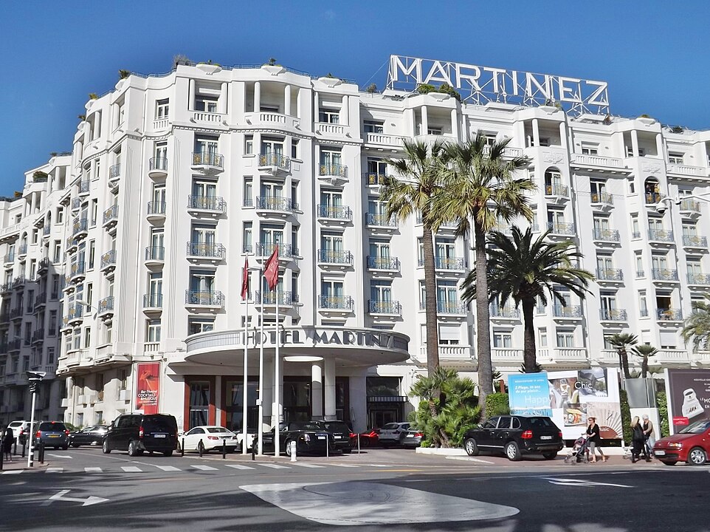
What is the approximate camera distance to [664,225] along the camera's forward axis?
6116cm

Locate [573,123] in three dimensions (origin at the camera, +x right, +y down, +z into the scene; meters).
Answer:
(18.03, -11.75, 63.34)

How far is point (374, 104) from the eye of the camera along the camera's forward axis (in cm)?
5831

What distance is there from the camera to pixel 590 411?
30094mm

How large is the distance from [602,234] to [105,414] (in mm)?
39280

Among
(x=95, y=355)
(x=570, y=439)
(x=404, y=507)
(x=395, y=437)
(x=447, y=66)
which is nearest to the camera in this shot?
(x=404, y=507)

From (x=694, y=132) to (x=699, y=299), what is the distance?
15.9 m

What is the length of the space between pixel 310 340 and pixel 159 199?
1904 centimetres

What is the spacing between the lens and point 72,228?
197ft

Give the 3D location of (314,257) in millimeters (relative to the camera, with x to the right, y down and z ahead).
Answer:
(-2792, -578, 52219)

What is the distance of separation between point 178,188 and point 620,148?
36.0 metres

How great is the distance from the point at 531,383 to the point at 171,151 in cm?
3052

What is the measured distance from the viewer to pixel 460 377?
54.3 meters

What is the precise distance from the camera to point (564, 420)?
101ft

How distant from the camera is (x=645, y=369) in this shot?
181ft

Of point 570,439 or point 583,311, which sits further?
point 583,311

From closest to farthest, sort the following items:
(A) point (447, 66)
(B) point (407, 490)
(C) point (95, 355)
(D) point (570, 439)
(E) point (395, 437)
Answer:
1. (B) point (407, 490)
2. (D) point (570, 439)
3. (E) point (395, 437)
4. (C) point (95, 355)
5. (A) point (447, 66)

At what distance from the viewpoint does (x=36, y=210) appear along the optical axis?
242 feet

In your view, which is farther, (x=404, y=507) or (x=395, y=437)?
(x=395, y=437)

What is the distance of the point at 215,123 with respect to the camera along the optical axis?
52688 millimetres

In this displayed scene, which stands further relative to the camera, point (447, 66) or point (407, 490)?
point (447, 66)

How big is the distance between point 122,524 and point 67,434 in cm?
3497

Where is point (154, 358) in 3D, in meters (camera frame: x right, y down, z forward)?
(-12.83, 5.93, 49.06)
